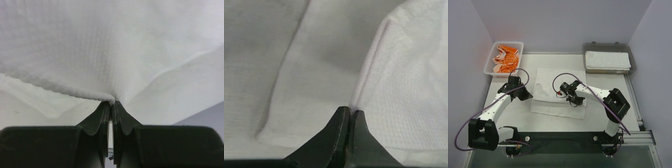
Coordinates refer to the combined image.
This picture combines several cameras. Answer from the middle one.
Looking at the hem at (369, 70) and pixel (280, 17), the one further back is pixel (280, 17).
